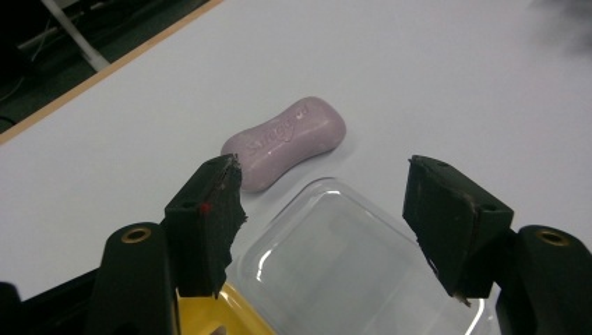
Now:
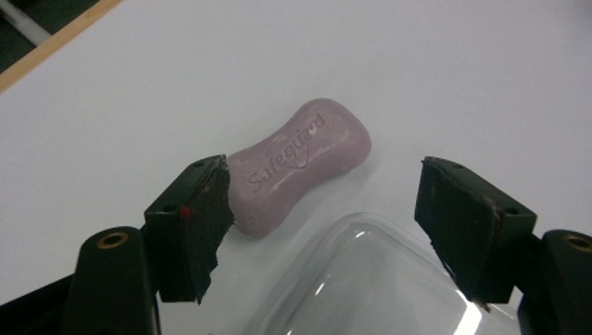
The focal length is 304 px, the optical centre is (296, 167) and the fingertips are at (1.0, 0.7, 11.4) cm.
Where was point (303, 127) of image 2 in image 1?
[292, 114]
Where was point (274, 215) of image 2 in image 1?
[264, 174]
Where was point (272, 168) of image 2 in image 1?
[266, 140]
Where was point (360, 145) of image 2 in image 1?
[336, 130]
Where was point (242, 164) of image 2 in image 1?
[244, 136]
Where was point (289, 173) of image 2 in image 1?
[278, 145]
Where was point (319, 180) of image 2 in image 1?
[301, 154]
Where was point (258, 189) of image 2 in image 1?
[253, 154]
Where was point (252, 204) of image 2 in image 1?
[247, 164]
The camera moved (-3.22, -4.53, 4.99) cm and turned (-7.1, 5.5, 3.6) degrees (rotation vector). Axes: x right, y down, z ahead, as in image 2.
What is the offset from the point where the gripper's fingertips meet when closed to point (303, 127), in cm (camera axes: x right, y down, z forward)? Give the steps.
Same point in image 1: (292, 114)
Lens distortion: small
Corrected for the turn = (292, 114) rotated by (7.1, -5.5, -3.6) degrees = (257, 75)
Parallax in y = 75 - 127 = -52 px
Pixels from centre = 75 - 167 = -92 px
Depth = (focal length × move down - pixels from centre × move ahead) / parallax = (304 × (-4.53) - (-92) × 4.99) / (-52) = (-1377.12 - (-459.08)) / (-52) = -918.04 / (-52) = 17.7 cm
Right of the camera = (x - centre x) × depth / focal length = (303 - 296) × 17.7 / 304 = 0.4 cm
Down from the camera = (y - centre y) × depth / focal length = (127 - 167) × 17.7 / 304 = -2.3 cm
Offset = (right, down, depth) - fingertips = (0.4, -2.3, 17.7) - (1.0, 0.7, 11.4) = (-0.6, -3.0, 6.3) cm
Between the fingers? no
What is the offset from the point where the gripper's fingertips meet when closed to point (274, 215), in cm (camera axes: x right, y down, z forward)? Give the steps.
Same point in image 1: (264, 174)
Lens distortion: small
Corrected for the turn = (264, 174) rotated by (7.1, -5.5, -3.6) degrees = (233, 139)
Parallax in y = 139 - 215 = -76 px
Pixels from centre = 139 - 167 = -28 px
Depth = (focal length × move down - pixels from centre × move ahead) / parallax = (304 × (-4.53) - (-28) × 4.99) / (-76) = (-1377.12 - (-139.72)) / (-76) = -1237.4 / (-76) = 16.3 cm
Right of the camera = (x - centre x) × depth / focal length = (274 - 296) × 16.3 / 304 = -1.2 cm
Down from the camera = (y - centre y) × depth / focal length = (215 - 167) × 16.3 / 304 = 2.6 cm
Offset = (right, down, depth) - fingertips = (-1.2, 2.6, 16.3) - (1.0, 0.7, 11.4) = (-2.2, 1.9, 4.9) cm
Between the fingers? no
